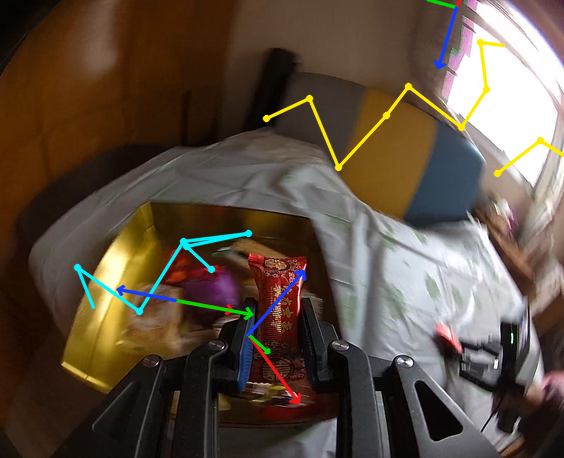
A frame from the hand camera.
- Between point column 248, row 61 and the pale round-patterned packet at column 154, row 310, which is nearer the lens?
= pale round-patterned packet at column 154, row 310
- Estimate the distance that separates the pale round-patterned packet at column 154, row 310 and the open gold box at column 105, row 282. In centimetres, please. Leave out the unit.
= 8.3
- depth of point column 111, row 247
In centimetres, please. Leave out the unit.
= 21.5
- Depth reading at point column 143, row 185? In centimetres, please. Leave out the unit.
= 41.3
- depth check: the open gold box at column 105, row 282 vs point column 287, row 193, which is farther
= point column 287, row 193
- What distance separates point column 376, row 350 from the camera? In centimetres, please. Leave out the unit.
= 23.8
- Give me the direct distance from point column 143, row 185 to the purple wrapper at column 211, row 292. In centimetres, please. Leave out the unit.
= 35.4
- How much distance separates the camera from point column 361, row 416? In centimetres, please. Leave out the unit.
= 4.1
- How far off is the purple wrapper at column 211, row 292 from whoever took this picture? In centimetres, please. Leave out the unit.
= 22.5
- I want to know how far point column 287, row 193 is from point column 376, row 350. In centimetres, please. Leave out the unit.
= 35.0
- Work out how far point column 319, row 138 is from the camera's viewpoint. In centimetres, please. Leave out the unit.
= 91.6
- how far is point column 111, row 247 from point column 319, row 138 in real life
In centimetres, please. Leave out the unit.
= 95.6
